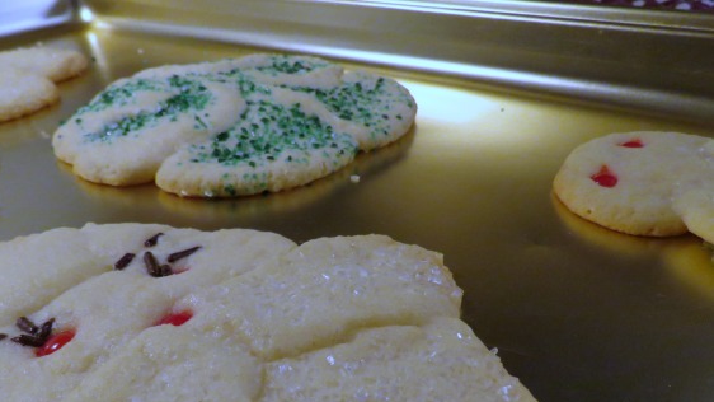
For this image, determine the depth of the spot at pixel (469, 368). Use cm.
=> Looks like 15.4cm.
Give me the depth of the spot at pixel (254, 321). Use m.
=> Estimated at 0.158m.
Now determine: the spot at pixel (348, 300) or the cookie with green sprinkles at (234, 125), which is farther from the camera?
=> The cookie with green sprinkles at (234, 125) sits farther back.
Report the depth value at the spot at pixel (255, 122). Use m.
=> 0.222m from the camera.
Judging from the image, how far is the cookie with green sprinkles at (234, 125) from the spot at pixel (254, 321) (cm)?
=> I'd say 7.4cm.
